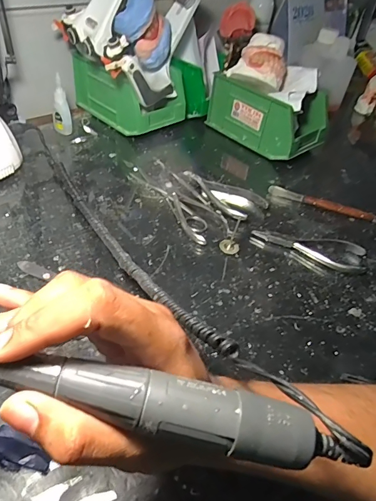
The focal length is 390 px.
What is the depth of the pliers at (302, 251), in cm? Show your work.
Edges: (251, 237), (367, 268)
Physical size across the line of sight ≈ 13.8 cm
Apparent size = √((367 − 251)² + (268 − 237)²) = 120 px
Depth = focal length × physical size / apparent size = 390 × 13.8 / 120 = 44.9 cm
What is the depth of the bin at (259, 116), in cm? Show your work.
Edges: (208, 109), (326, 130)
Physical size across the line of sight ≈ 19.1 cm
Apparent size = √((326 − 208)² + (130 − 109)²) = 120 px
Depth = focal length × physical size / apparent size = 390 × 19.1 / 120 = 62.1 cm
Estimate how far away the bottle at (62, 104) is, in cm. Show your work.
Edges: (57, 72), (64, 135)
Physical size across the line of sight ≈ 9.3 cm
Apparent size = √((64 − 57)² + (135 − 72)²) = 63 px
Depth = focal length × physical size / apparent size = 390 × 9.3 / 63 = 57.6 cm
